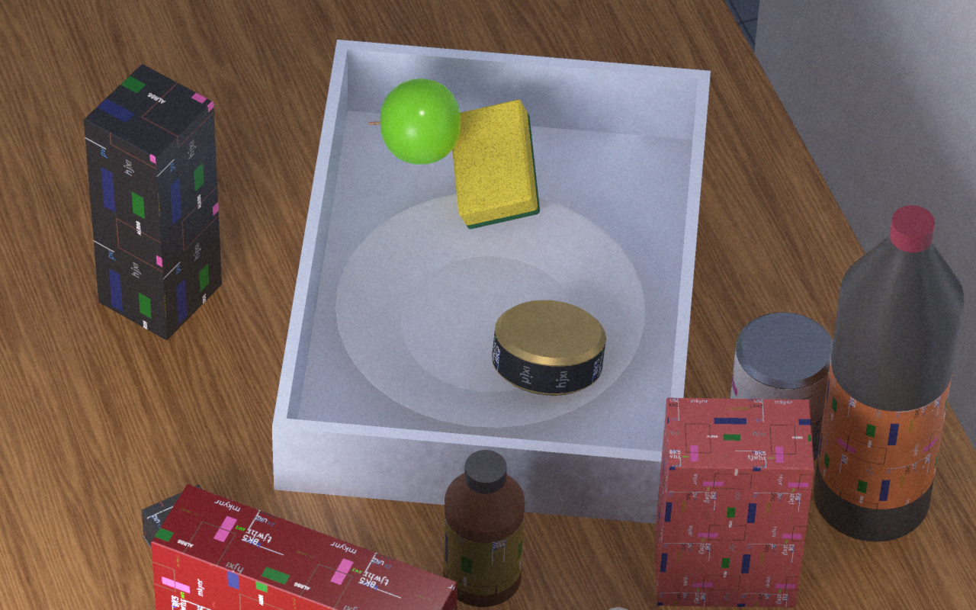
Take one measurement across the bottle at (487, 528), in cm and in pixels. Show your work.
True span ≈ 5.7 cm
Opposite edges: (443, 527), (523, 529)
Span in the image = √((523 - 443)² + (529 - 527)²) = 80 px
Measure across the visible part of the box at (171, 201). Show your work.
True span ≈ 9.7 cm
Opposite edges: (90, 205), (217, 199)
Span in the image = √((217 - 90)² + (205 - 199)²) = 127 px
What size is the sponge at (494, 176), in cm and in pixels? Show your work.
True span ≈ 9.6 cm
Opposite edges: (487, 106), (500, 222)
Span in the image = √((500 - 487)² + (222 - 106)²) = 117 px
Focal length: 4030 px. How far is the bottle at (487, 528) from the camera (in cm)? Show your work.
Depth = focal length · true span / span in the image = 4030 · 5.7 / 80 = 287.1 cm
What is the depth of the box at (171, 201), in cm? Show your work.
Depth = focal length · true span / span in the image = 4030 · 9.7 / 127 = 307.8 cm
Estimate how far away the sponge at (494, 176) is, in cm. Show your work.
Depth = focal length · true span / span in the image = 4030 · 9.6 / 117 = 330.7 cm
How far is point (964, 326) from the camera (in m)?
3.466
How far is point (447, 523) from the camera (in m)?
2.911
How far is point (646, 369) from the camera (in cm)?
310.7
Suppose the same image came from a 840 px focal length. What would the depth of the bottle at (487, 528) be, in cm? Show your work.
Depth = focal length · true span / span in the image = 840 · 5.7 / 80 = 59.9 cm
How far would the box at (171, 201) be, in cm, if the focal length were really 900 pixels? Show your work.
Depth = focal length · true span / span in the image = 900 · 9.7 / 127 = 68.7 cm
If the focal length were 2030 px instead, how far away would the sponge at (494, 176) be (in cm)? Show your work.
Depth = focal length · true span / span in the image = 2030 · 9.6 / 117 = 166.6 cm
